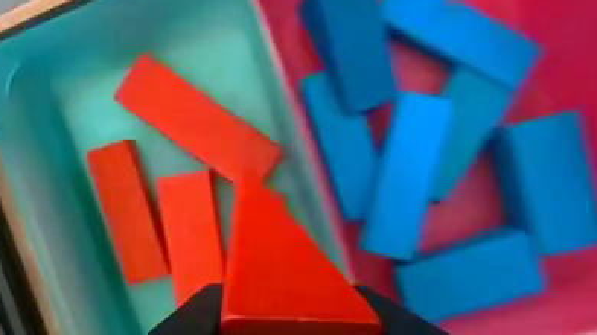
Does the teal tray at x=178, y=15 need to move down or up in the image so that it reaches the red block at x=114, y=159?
Down
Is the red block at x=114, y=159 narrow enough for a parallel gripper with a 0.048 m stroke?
Yep
